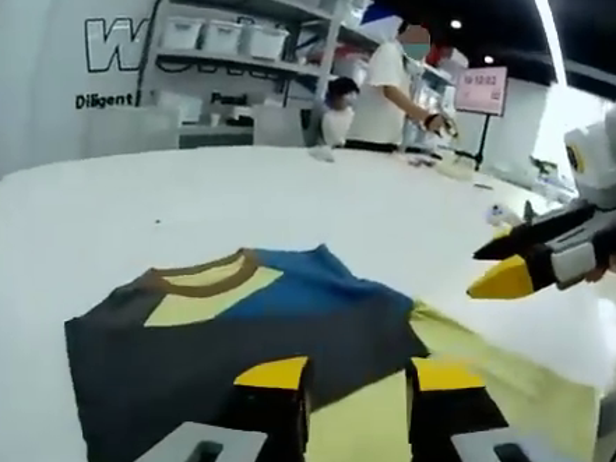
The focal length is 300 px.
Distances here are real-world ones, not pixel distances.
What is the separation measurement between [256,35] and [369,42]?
1.466 metres

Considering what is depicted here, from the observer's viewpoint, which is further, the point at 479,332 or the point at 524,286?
the point at 479,332

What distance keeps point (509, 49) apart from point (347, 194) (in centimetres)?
508.3

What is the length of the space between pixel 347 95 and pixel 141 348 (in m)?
2.454

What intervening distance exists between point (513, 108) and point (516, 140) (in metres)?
0.609

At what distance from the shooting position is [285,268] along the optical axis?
0.349 m

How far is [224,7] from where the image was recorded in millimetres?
2081

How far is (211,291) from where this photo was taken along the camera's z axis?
292 millimetres

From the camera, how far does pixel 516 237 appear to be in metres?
0.228

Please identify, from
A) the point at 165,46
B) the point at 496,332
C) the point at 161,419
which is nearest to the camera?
the point at 161,419

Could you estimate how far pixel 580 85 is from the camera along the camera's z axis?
284.2 centimetres

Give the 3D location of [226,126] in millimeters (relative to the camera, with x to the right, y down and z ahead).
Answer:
(-654, -806, 2164)

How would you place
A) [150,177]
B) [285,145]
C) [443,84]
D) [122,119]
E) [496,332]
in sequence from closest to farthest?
1. [496,332]
2. [150,177]
3. [122,119]
4. [285,145]
5. [443,84]

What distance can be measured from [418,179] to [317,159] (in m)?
0.384

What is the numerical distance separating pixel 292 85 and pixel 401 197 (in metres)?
2.684

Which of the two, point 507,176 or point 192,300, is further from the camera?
point 507,176

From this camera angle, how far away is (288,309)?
0.283m

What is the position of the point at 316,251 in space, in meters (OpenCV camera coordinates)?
(0.011, 0.027, 0.383)

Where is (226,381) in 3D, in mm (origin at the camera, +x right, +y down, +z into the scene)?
(-63, 108, 191)

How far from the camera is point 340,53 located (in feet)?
9.570

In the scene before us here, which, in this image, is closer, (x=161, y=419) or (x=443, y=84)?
(x=161, y=419)

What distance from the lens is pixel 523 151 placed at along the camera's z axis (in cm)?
373.4

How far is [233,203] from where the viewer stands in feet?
1.773
